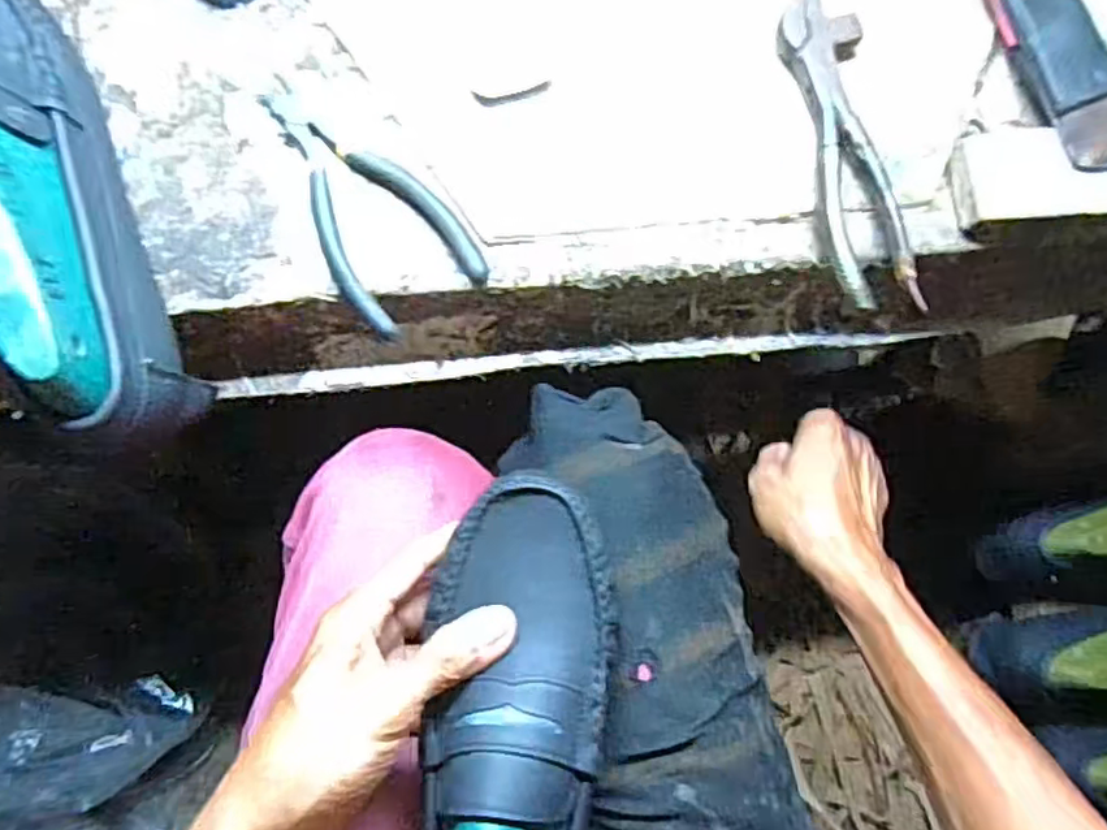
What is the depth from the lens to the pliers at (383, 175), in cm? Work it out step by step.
Edges: (262, 96), (398, 333)
True size across the view ≈ 14.1 cm
Size in pixels = sqrt((398 - 262)^2 + (333 - 96)^2) = 273 px
Focal length ≈ 800 px
Depth = focal length * true size / size in pixels = 800 * 14.1 / 273 = 41.3 cm
